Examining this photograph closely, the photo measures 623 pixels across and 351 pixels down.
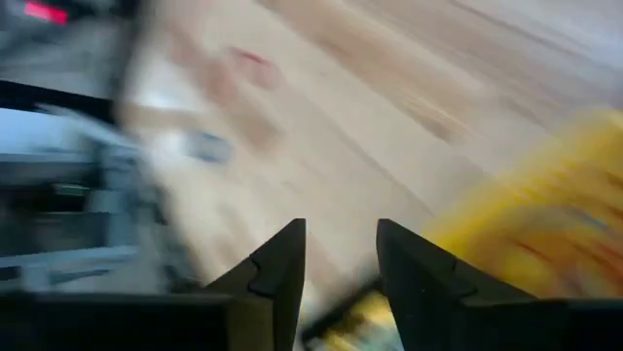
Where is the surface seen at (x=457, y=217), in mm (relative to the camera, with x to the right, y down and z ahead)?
(96, 27, 209)

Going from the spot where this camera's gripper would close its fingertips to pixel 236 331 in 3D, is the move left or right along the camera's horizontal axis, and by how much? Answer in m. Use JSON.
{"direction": "left", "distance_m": 0.020}

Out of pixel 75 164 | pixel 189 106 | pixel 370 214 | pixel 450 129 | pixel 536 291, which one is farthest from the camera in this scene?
pixel 75 164

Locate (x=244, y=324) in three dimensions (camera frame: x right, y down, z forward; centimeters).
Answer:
(-0.9, 2.1, 4.4)

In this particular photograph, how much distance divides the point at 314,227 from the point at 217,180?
16.0 centimetres

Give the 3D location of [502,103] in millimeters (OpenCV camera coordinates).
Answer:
(117, -44, 191)

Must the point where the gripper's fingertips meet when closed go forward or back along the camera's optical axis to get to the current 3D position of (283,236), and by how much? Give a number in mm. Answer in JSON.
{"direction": "back", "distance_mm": 21}

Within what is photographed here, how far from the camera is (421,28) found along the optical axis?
225mm

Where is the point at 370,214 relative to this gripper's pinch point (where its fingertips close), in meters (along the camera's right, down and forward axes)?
(0.036, 0.011, 0.141)

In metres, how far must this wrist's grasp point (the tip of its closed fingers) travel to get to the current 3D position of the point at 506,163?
0.137

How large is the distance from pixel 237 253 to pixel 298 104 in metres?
0.182

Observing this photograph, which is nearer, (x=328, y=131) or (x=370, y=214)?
(x=370, y=214)

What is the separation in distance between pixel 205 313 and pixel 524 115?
20.9cm

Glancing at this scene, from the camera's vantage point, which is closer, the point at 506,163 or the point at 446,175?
the point at 506,163

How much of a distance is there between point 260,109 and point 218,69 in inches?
3.90

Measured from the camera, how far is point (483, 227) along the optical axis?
0.631 feet

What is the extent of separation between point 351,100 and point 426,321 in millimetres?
216

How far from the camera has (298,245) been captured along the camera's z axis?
0.085 metres

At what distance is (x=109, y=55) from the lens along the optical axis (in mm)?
589

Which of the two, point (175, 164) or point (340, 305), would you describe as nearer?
point (340, 305)

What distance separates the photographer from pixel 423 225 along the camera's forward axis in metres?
0.223

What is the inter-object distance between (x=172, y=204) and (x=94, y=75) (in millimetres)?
359

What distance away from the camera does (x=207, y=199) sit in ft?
1.318

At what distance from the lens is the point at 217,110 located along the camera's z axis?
389mm

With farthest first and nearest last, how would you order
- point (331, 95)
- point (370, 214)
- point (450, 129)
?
point (331, 95), point (370, 214), point (450, 129)

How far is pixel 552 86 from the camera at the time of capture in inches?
6.91

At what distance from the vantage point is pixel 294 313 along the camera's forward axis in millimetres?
82
